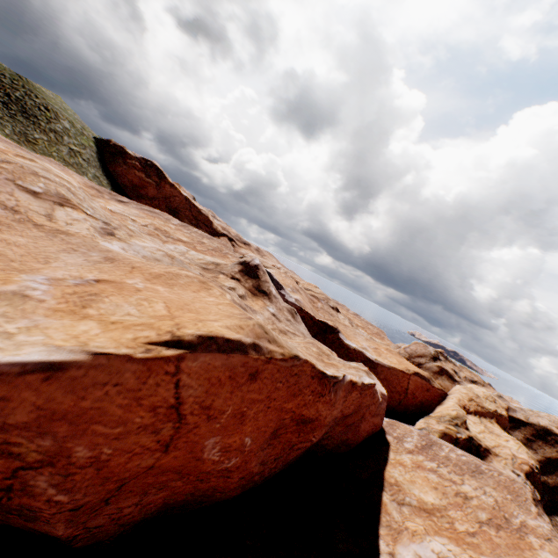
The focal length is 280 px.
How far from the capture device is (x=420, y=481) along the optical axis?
17.4m

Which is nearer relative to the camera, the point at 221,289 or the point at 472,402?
the point at 221,289

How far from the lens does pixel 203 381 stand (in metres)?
7.50

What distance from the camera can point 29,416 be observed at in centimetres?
530

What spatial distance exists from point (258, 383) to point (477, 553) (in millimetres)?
15020

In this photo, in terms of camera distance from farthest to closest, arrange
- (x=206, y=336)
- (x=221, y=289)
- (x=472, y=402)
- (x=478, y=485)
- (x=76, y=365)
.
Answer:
(x=472, y=402), (x=478, y=485), (x=221, y=289), (x=206, y=336), (x=76, y=365)

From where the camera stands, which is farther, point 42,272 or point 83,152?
point 83,152

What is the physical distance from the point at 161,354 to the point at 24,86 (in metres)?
53.9

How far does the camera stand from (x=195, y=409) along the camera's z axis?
7.61 m

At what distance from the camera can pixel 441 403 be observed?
3194 centimetres

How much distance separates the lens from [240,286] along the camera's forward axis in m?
23.8

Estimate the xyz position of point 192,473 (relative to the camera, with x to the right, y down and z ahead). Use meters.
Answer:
(-2.80, 6.27, 9.08)

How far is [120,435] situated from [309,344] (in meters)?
14.2

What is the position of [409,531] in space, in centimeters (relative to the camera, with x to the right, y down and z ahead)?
(669, 1288, 1435)

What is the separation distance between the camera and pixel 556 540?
1395 centimetres

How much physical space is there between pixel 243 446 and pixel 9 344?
7.36 m

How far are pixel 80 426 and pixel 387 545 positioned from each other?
50.9 ft

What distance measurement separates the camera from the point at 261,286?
25.8 metres

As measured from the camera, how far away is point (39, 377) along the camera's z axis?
5215 mm

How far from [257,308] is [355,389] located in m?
9.78

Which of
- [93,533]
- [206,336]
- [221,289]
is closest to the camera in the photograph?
[206,336]

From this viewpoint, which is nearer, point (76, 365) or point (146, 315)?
point (76, 365)

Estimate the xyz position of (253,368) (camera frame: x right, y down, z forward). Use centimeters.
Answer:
(-77, 275, 861)
